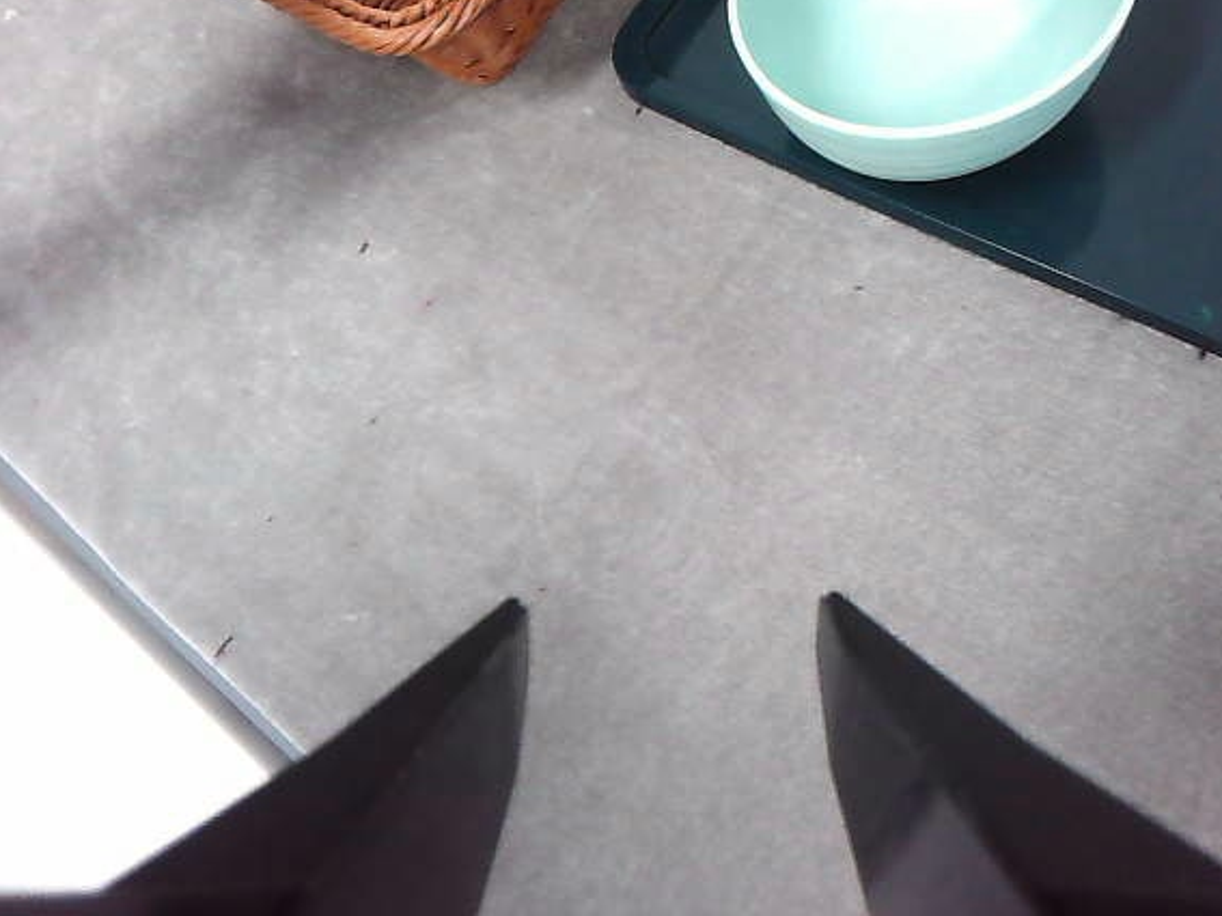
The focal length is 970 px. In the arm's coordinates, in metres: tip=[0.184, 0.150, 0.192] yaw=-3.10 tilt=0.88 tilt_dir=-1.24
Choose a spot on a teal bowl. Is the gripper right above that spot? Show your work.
Teal bowl: at (921, 26)
Going straight down, the gripper lands at: (862, 769)
Gap right in the image ≈ 0.042 m
Gap up in the image ≈ 0.244 m
Image right, in the arm's axes = (cos(yaw), sin(yaw)) = (cos(-3.10), sin(-3.10)) = (-0.999, -0.042)
Image up, in the arm's axes = (-sin(yaw), cos(yaw)) = (0.042, -0.999)
Move = gap right × image right + gap up × image up = 0.042 × (-0.999, -0.042) + 0.244 × (0.042, -0.999) = (-0.032, -0.246) m
Goal = tip + move = (0.184, 0.150) + (-0.032, -0.246) = (0.152, -0.096) m
Length of the move = √((-0.032)² + (-0.246)²) = 0.248 m
Lined up (within 0.02 m)? 0.248 ≥ 0.02, so no
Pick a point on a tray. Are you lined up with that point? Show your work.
Tray: at (1179, 203)
Going straight down, the gripper lands at: (862, 769)
Gap right in the image ≈ 0.111 m
Gap up in the image ≈ 0.161 m
Image right, in the arm's axes = (cos(yaw), sin(yaw)) = (cos(-3.10), sin(-3.10)) = (-0.999, -0.042)
Image up, in the arm's axes = (-sin(yaw), cos(yaw)) = (0.042, -0.999)
Move = gap right × image right + gap up × image up = 0.111 × (-0.999, -0.042) + 0.161 × (0.042, -0.999) = (-0.104, -0.166) m
Goal = tip + move = (0.184, 0.150) + (-0.104, -0.166) = (0.080, -0.016) m
Length of the move = √((-0.104)² + (-0.166)²) = 0.196 m
Lined up (within 0.02 m)? 0.196 ≥ 0.02, so no
